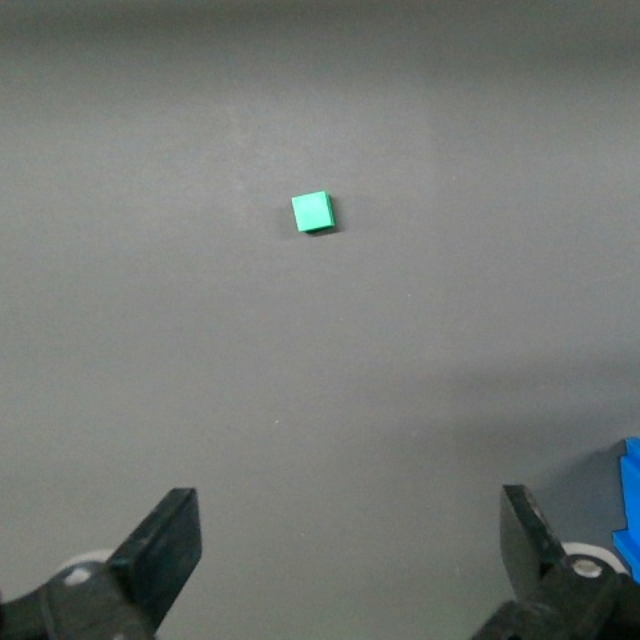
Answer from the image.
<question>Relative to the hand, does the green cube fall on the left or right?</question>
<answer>Left</answer>
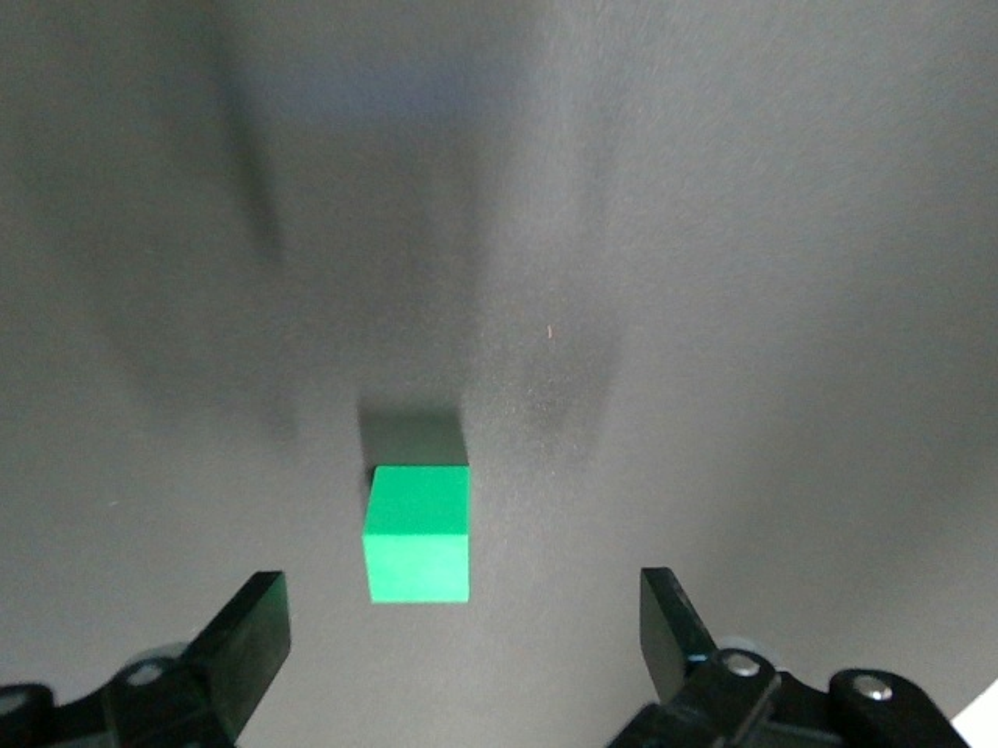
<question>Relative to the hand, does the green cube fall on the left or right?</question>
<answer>Left</answer>
